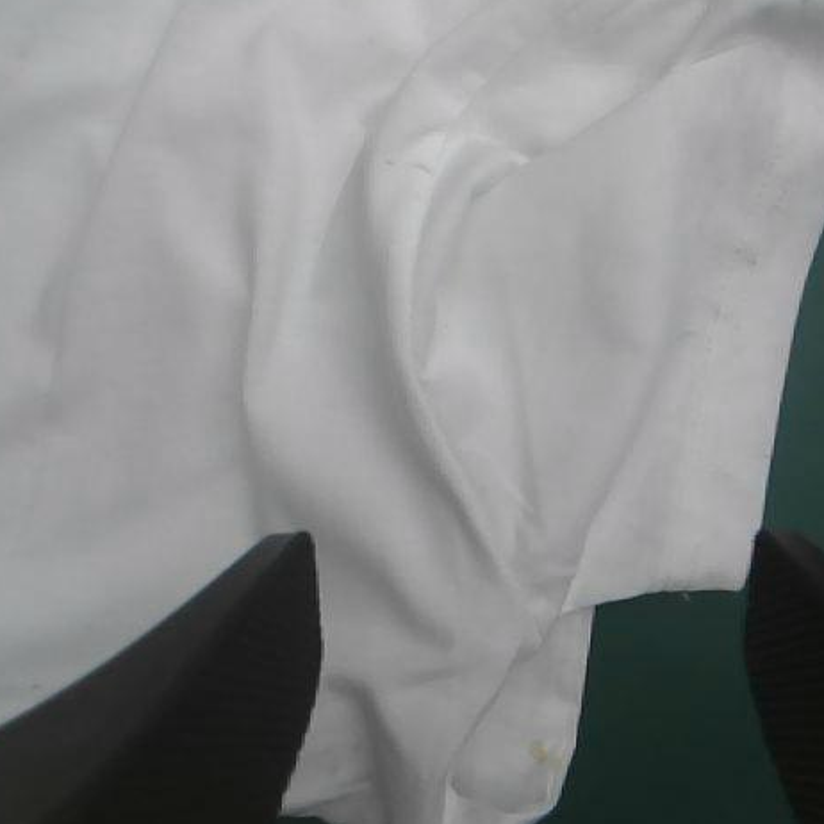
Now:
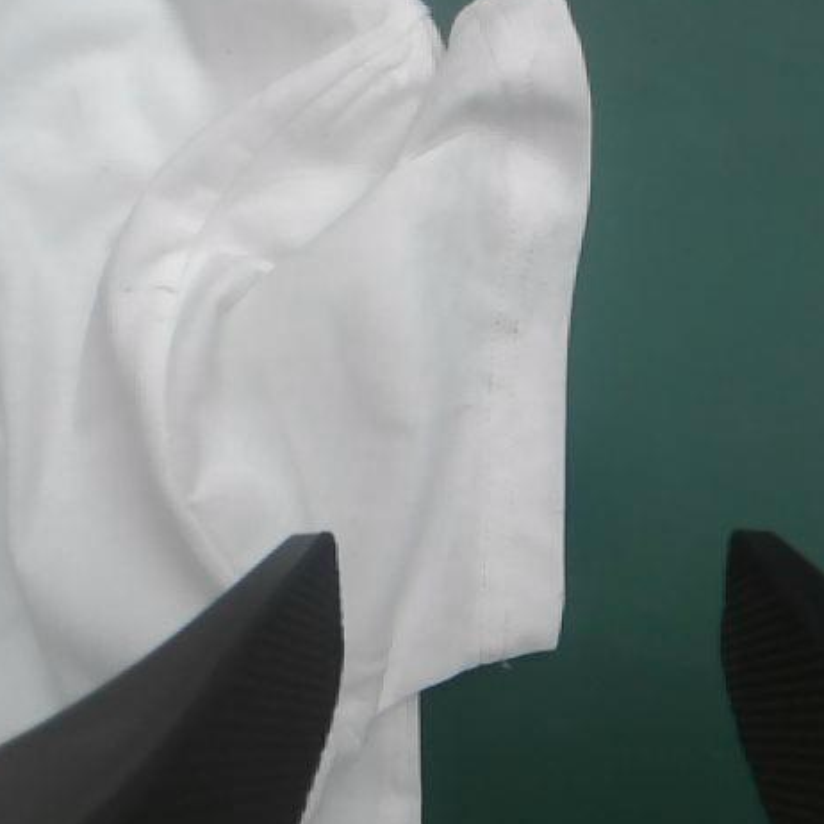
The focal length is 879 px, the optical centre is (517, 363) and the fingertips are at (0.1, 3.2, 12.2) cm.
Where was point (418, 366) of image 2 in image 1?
[654, 283]
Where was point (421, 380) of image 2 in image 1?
[655, 298]
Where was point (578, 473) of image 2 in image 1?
[791, 420]
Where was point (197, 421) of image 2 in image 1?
[436, 303]
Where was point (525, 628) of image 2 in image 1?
[713, 564]
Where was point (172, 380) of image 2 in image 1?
[420, 259]
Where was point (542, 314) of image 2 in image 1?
[785, 249]
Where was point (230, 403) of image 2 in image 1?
[467, 291]
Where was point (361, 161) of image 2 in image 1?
[632, 62]
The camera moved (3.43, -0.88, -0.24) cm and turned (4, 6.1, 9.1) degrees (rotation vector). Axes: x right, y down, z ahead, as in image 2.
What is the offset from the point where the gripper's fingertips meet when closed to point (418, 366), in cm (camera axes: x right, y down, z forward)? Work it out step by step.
In image 1: (654, 283)
Lens distortion: small
Without the rotation = (654, 283) rotated by (-4, -6.1, -9.1) degrees = (550, 332)
Parallax in x = 550 - 418 = 132 px
Pixels from centre = 550 - 517 = 33 px
Depth = (focal length × move right - pixels from centre × move ahead) / parallax = (879 × 3.43 - 33 × (-0.24)) / 132 = (3014.97 - (-7.92)) / 132 = 3022.89 / 132 = 22.9 cm
Right of the camera = (x - centre x) × depth / focal length = (418 - 517) × 22.9 / 879 = -2.6 cm
Down from the camera = (y - centre y) × depth / focal length = (366 - 363) × 22.9 / 879 = 0.1 cm
Offset = (right, down, depth) - fingertips = (-2.6, 0.1, 22.9) - (0.1, 3.2, 12.2) = (-2.7, -3.1, 10.7) cm
Between the fingers? no
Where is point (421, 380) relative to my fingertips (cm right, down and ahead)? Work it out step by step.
In image 1: (655, 298)
Lens distortion: small
Without the rotation = (655, 298) rotated by (-4, -6.1, -9.1) degrees = (553, 346)
Parallax in x = 553 - 421 = 132 px
Pixels from centre = 553 - 517 = 36 px
Depth = (focal length × move right - pixels from centre × move ahead) / parallax = (879 × 3.43 - 36 × (-0.24)) / 132 = (3014.97 - (-8.64)) / 132 = 3023.61 / 132 = 22.9 cm
Right of the camera = (x - centre x) × depth / focal length = (421 - 517) × 22.9 / 879 = -2.5 cm
Down from the camera = (y - centre y) × depth / focal length = (380 - 363) × 22.9 / 879 = 0.4 cm
Offset = (right, down, depth) - fingertips = (-2.5, 0.4, 22.9) - (0.1, 3.2, 12.2) = (-2.6, -2.8, 10.7) cm
Between the fingers? no
